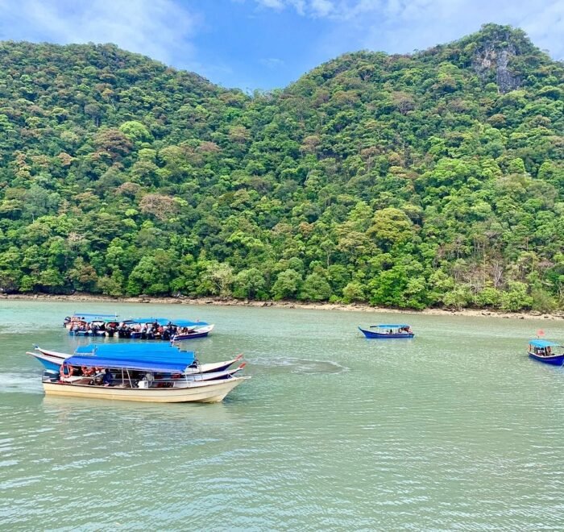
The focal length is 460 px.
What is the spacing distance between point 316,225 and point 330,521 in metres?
64.9

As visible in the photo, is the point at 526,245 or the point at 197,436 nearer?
the point at 197,436

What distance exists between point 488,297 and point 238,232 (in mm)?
37895

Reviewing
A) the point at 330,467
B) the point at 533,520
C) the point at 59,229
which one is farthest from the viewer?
the point at 59,229

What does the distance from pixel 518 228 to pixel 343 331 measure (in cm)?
3629

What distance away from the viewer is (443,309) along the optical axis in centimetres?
6022

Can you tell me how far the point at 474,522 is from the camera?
978 cm

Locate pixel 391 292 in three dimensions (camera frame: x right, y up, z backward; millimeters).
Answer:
(14367, -3446, -60906)

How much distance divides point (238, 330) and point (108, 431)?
24.9 m

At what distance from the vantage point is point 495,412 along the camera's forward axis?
17.7m

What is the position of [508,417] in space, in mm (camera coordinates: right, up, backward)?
(8339, -5604, -17078)

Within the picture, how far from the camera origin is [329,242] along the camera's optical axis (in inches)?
2685

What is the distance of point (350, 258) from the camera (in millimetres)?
67375

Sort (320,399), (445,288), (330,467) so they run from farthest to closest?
(445,288) → (320,399) → (330,467)

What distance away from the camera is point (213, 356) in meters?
27.2

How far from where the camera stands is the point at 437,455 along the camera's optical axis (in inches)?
521

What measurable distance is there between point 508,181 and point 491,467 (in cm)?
6645

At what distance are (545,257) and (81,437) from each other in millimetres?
60895

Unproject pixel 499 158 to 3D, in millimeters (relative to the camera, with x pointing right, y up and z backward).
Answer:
(36937, 18229, -78438)

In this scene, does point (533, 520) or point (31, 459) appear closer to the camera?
point (533, 520)

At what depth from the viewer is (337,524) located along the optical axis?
9609mm

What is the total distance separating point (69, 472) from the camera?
11.5 m

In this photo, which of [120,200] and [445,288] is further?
[120,200]
